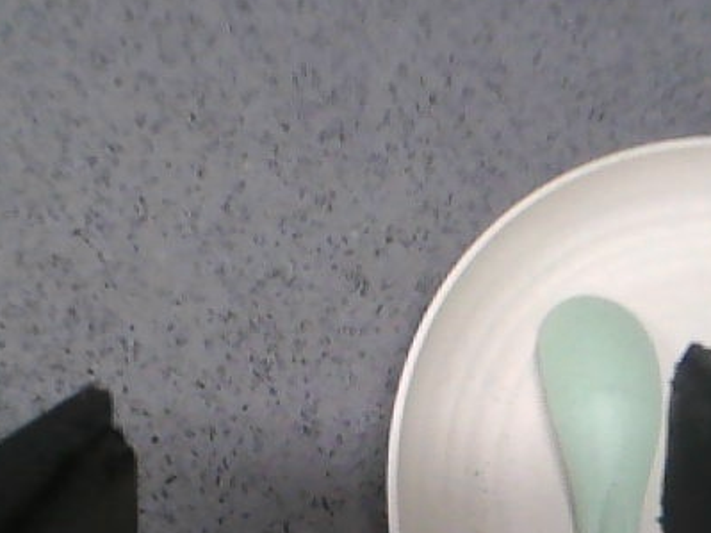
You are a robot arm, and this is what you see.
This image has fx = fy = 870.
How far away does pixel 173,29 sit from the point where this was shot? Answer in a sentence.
I'd estimate 33.7 centimetres.

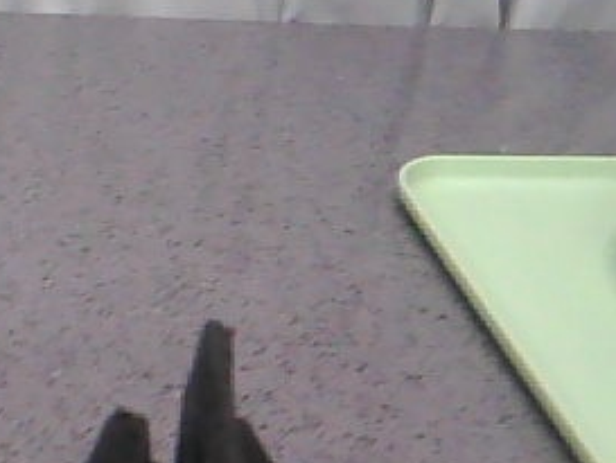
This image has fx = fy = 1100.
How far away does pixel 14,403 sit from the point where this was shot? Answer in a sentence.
I'd estimate 37.1 centimetres.

